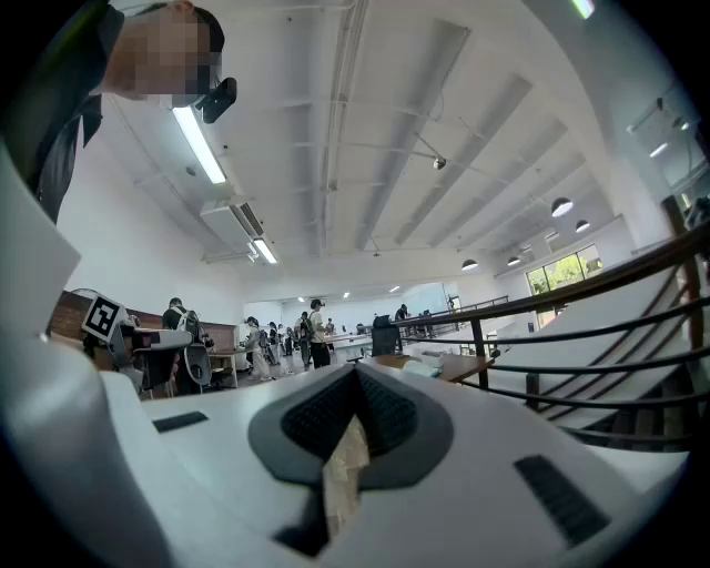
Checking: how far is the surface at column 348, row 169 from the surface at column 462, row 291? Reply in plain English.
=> roughly 5.46 m
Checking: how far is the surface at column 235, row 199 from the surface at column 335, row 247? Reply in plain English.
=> roughly 3.52 m
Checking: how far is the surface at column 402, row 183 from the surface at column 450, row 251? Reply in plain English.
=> roughly 3.92 m
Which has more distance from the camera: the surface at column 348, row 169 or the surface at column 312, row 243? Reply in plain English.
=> That would be the surface at column 312, row 243.
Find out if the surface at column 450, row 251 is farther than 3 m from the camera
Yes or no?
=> Yes.
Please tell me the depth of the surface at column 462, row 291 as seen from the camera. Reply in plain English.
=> Depth: 5.48 m.
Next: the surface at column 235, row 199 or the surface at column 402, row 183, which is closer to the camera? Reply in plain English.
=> The surface at column 235, row 199, it seems.
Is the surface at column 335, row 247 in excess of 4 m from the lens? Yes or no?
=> Yes.
